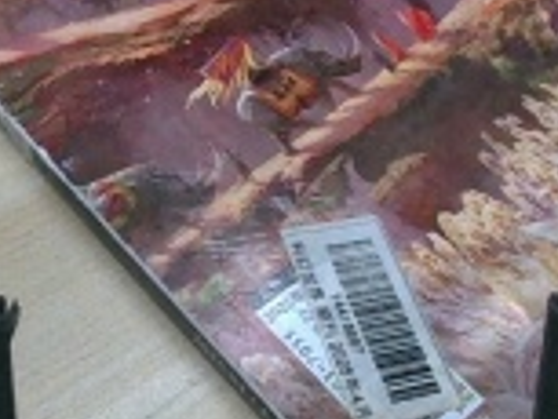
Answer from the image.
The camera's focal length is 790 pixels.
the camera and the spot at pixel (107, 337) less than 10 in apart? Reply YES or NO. YES
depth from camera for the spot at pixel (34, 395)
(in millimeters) ~128 mm
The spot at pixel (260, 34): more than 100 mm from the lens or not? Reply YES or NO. YES
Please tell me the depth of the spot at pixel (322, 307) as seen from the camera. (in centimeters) ~14.7 cm
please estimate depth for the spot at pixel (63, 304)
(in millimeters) ~139 mm
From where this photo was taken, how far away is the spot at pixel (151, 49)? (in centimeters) ~17.4 cm
